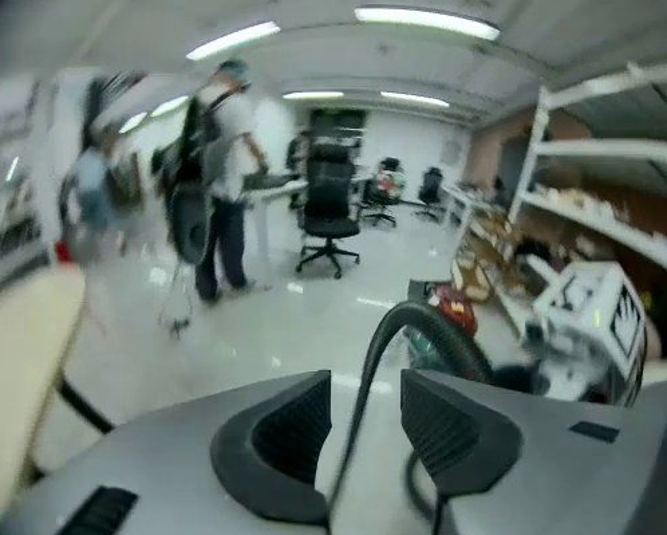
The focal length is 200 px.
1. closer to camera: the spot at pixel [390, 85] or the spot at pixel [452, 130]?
The spot at pixel [390, 85].
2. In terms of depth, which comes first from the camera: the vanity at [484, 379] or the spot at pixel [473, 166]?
Can't see any vanity.
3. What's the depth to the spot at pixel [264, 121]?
Approx. 3.99 m.
